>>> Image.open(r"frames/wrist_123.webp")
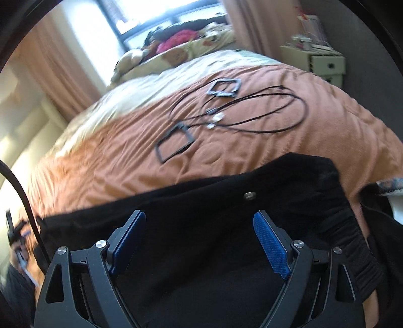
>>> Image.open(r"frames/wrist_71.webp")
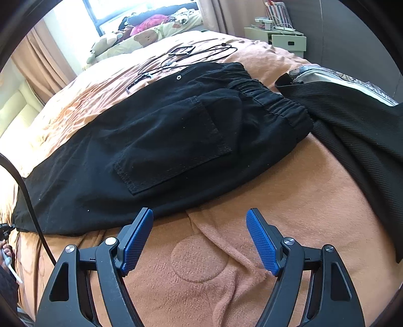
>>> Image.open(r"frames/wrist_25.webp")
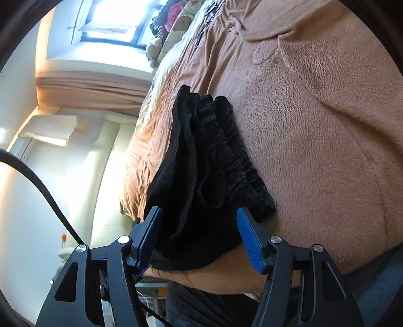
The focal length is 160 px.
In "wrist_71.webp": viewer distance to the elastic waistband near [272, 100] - 7.5 in.
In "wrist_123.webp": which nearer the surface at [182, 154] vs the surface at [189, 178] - The surface at [189, 178].
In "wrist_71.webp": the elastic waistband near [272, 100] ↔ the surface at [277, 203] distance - 5.4 in.
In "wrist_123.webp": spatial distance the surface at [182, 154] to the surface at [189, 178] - 2.3 in.
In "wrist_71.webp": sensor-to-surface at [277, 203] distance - 6.3 in.
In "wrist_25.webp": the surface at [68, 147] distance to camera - 53.6 in.
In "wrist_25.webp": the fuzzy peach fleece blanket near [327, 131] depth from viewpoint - 3.6 in.
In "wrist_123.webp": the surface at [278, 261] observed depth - 2.6 in.
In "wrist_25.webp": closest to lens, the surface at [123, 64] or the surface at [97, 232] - The surface at [97, 232].
